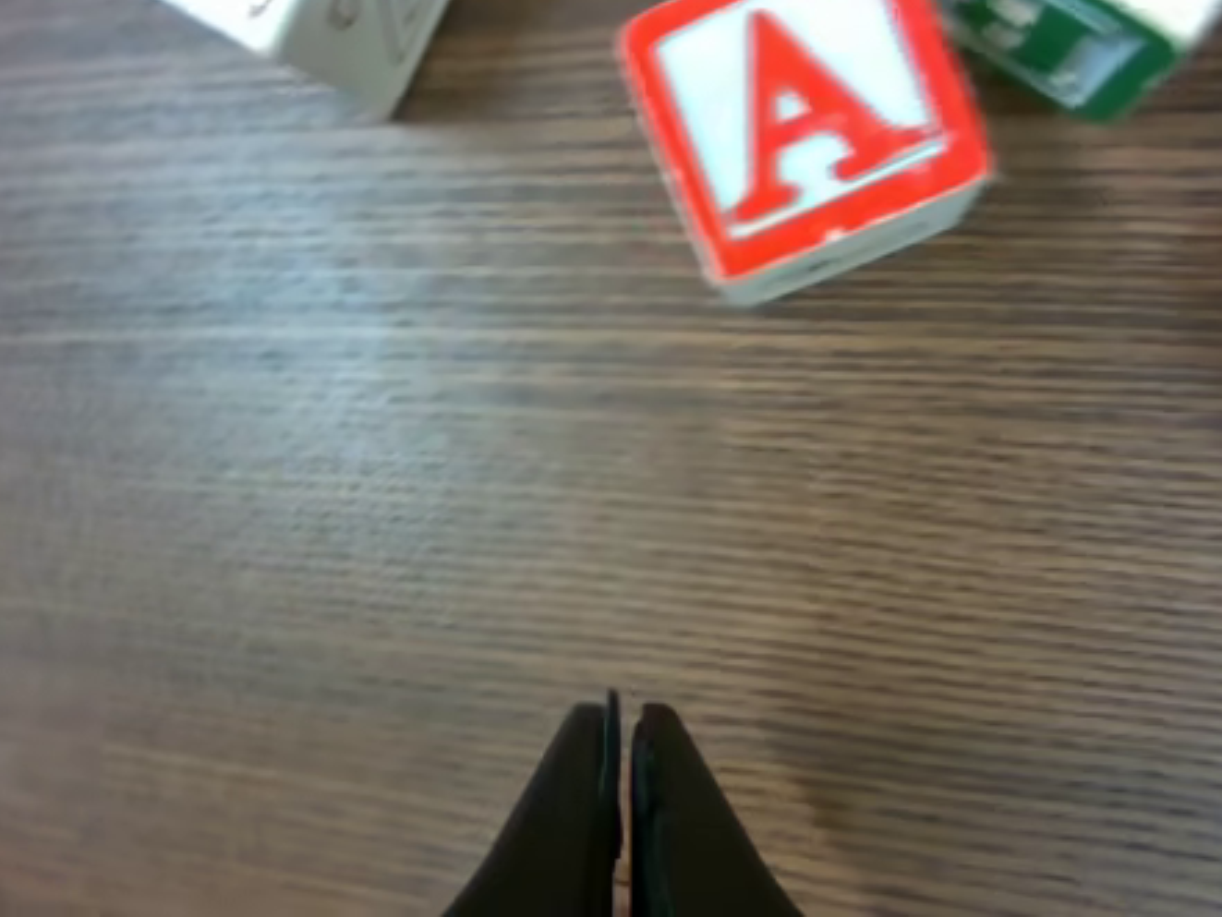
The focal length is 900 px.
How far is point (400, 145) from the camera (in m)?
0.132
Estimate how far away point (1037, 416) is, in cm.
11.5
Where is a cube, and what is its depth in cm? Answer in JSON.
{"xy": [807, 103], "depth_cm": 9.0}
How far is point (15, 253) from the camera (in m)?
0.148
